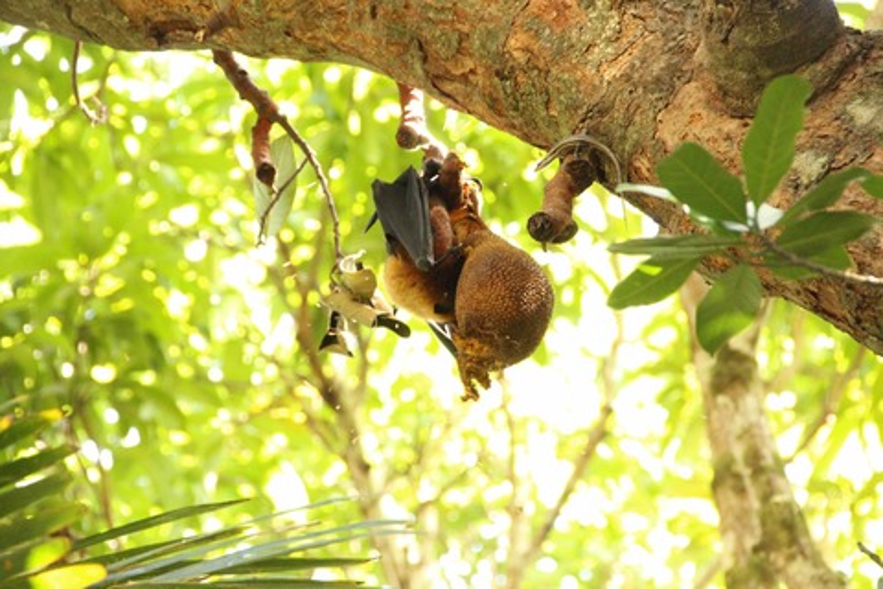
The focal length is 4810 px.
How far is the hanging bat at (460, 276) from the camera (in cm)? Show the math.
Endpoints: (378, 180), (516, 364)
Physical size ~ 27.8 cm
Size in pixels = sqrt((516 - 378)**2 + (364 - 180)**2) = 230 px
Depth = focal length * physical size / size in pixels = 4810 * 27.8 / 230 = 581.4 cm
